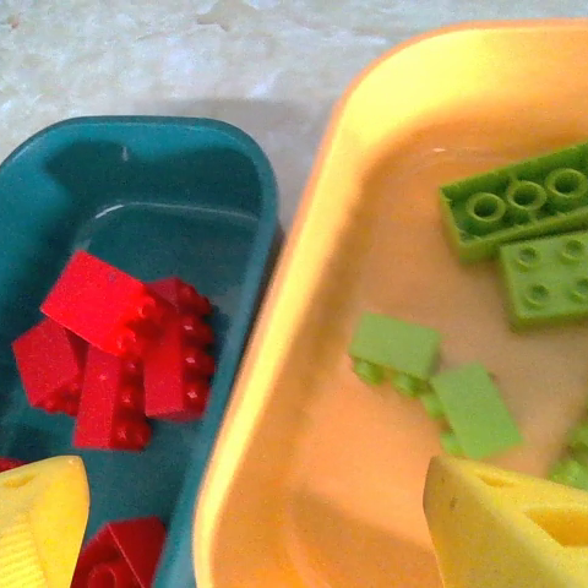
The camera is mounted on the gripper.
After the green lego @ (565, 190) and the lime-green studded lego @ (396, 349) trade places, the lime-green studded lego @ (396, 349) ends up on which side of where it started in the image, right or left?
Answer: Right.
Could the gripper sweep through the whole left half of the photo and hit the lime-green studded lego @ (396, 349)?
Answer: No.
